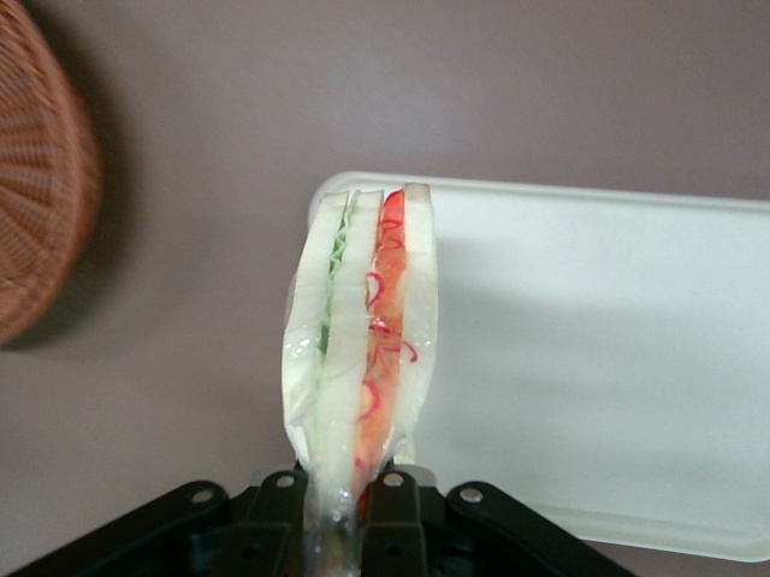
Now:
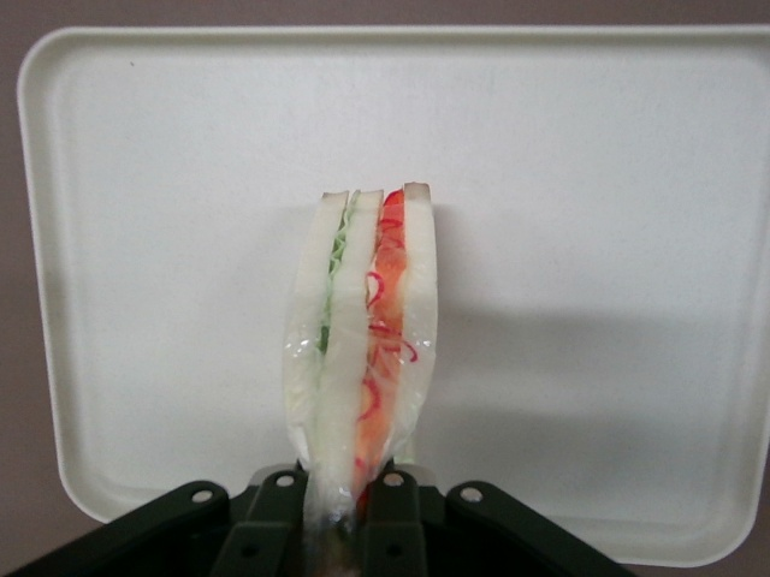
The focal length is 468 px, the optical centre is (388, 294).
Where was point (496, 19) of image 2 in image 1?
[650, 182]
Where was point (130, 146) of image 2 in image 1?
hidden
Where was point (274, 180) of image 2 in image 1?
[479, 277]
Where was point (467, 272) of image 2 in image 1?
[609, 349]
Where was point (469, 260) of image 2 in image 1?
[612, 341]
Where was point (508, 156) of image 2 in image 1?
[648, 274]
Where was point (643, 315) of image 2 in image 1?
[732, 387]
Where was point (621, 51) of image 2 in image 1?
[737, 209]
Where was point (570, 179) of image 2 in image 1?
[691, 292]
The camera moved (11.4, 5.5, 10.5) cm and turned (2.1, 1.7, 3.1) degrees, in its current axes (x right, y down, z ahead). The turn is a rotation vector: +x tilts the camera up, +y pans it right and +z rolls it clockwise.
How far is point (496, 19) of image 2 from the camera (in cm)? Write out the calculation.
Match in image 1: (650, 182)
Lens distortion: small
Without the rotation = (650, 182) rotated by (-2.1, -1.7, -3.1) degrees = (624, 188)
Parallax in y = 188 - 19 = 169 px
Pixels from centre = 188 - 294 = -106 px
Depth = (focal length · move down - pixels from centre · move ahead) / parallax = (468 · 5.5 - (-106) · 10.5) / 169 = (2574 - (-1113)) / 169 = 3687 / 169 = 21.8 cm
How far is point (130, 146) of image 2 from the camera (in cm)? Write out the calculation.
Match in image 1: hidden, so can't triangulate
Depth ≈ 24.1 cm
